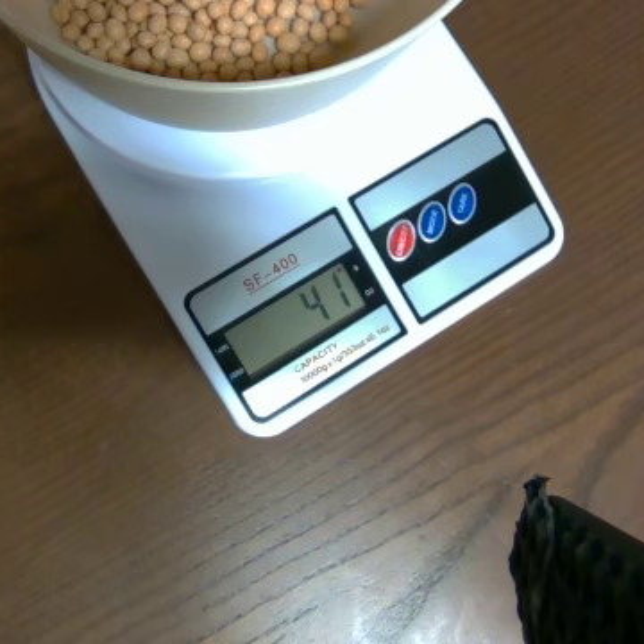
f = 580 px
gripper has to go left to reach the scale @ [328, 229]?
nope
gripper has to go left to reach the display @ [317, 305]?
nope
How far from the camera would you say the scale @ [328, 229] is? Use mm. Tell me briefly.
Approximately 217 millimetres.
